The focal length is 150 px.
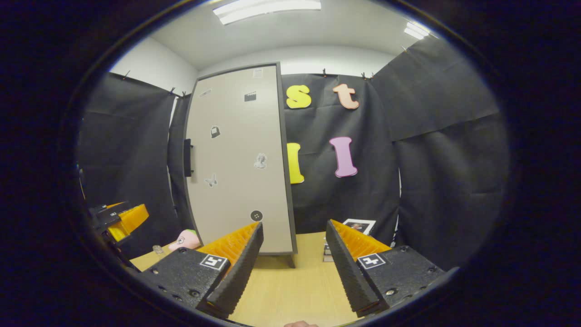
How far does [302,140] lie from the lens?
0.922 metres

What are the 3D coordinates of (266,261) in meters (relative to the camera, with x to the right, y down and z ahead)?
(-0.115, 0.483, 0.517)

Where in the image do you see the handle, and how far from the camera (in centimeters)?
(187, 157), 38.1 centimeters

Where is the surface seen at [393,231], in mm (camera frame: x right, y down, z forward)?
(762, 544, 786)

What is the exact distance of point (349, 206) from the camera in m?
0.854

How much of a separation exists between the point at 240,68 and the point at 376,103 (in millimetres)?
970

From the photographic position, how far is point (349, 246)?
0.310 feet

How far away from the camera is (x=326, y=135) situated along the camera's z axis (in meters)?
0.911

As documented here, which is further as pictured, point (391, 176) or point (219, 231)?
point (391, 176)

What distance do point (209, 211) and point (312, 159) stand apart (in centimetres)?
67.5

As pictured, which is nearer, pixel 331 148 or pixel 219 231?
pixel 219 231

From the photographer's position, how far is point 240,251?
8.8cm

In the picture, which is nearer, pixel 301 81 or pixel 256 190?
pixel 256 190

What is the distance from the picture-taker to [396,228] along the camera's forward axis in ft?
2.573

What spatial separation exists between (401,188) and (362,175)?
1.014 feet

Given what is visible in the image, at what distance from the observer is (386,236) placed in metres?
0.798

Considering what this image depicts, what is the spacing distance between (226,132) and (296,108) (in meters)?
0.679

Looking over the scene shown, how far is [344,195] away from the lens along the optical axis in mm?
859
